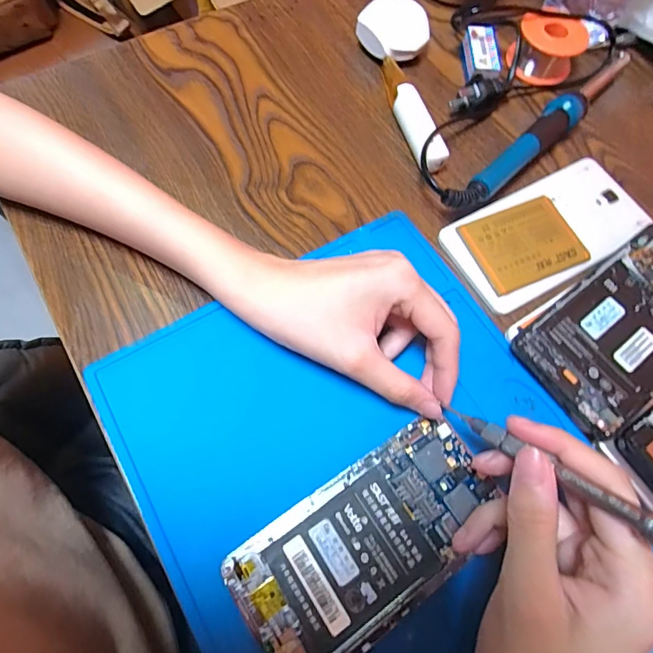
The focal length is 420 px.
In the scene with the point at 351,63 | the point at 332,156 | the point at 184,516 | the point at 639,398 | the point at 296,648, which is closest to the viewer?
the point at 296,648

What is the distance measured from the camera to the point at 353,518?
221 millimetres

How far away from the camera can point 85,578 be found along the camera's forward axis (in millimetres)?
308

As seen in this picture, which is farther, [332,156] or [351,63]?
[351,63]

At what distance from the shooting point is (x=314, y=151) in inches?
12.44

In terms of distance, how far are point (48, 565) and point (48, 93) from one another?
1.146 ft

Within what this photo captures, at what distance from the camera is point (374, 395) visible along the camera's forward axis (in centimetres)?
25.1

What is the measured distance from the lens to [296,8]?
1.226 feet

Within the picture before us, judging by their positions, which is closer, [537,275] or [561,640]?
[561,640]

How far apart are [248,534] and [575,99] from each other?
37.4 cm

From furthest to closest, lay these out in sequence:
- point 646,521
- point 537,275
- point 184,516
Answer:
point 537,275, point 184,516, point 646,521

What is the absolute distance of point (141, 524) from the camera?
426 mm

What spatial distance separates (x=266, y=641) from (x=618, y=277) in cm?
29.0

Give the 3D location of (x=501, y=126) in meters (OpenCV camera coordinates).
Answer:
(0.139, -0.160, 0.342)

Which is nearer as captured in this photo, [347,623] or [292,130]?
[347,623]

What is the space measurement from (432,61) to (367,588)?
39.4 centimetres

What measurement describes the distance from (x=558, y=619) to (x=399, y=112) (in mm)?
319

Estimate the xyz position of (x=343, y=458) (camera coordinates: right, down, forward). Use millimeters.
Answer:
(9, 73, 234)

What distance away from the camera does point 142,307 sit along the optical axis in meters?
0.263

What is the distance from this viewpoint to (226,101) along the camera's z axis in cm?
33.3

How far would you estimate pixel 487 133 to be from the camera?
1.107ft

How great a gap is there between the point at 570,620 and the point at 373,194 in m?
0.256

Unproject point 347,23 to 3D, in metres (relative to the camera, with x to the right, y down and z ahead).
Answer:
(0.018, -0.264, 0.369)
